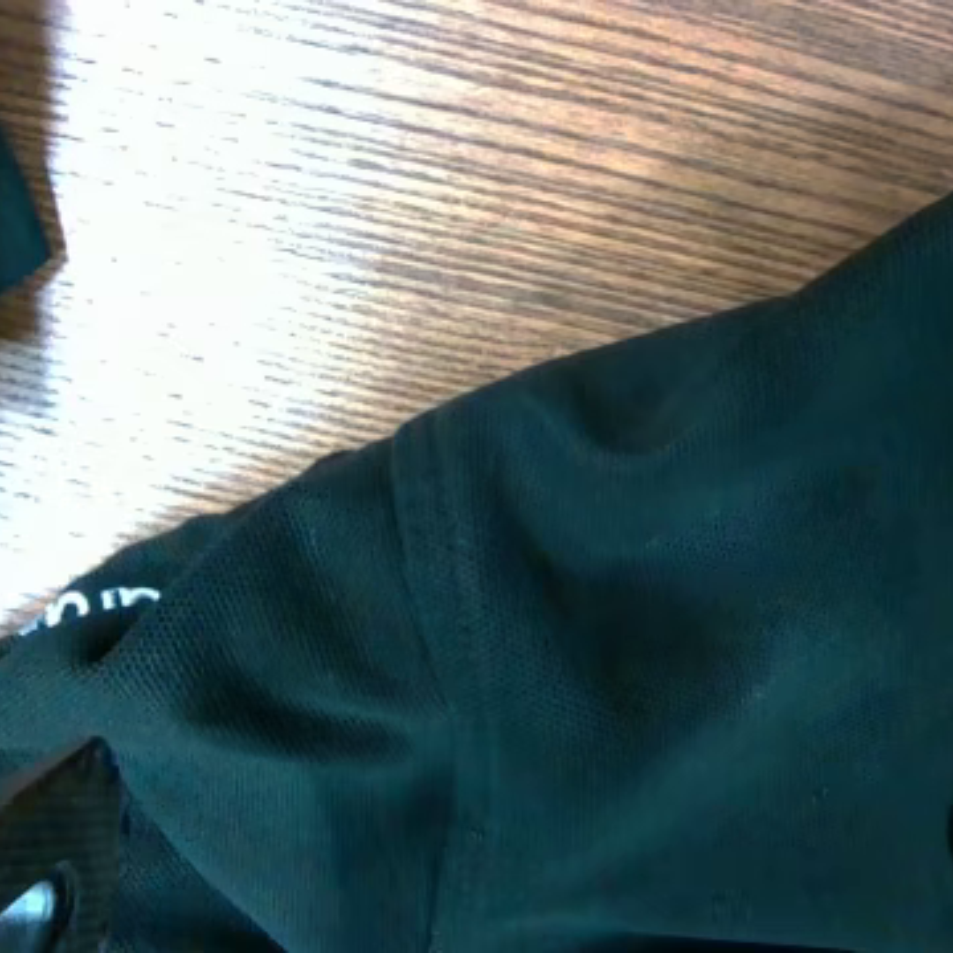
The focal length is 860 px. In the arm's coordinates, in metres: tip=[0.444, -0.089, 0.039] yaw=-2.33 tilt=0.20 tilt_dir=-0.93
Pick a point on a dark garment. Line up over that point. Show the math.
Dark garment: pixel (551, 692)
Going straight down, the gripper lands at: (531, 661)
Offset right in the image ≈ 0.003 m
Offset up in the image ≈ -0.005 m
Image right, in the arm's axes = (cos(yaw), sin(yaw)) = (cos(-2.33), sin(-2.33)) = (-0.688, -0.725)
Image up, in the arm's axes = (-sin(yaw), cos(yaw)) = (0.725, -0.688)
Move = offset right · image right + offset up · image up = 0.003 · (-0.688, -0.725) + (-0.005) · (0.725, -0.688) = (-0.006, 0.001) m
Target = tip + move = (0.444, -0.089) + (-0.006, 0.001) = (0.438, -0.088) m
Length of the move = √((-0.006)² + 0.001²) = 0.006 m
Lined up already (within 0.02 m)? 0.006 < 0.02, so yes
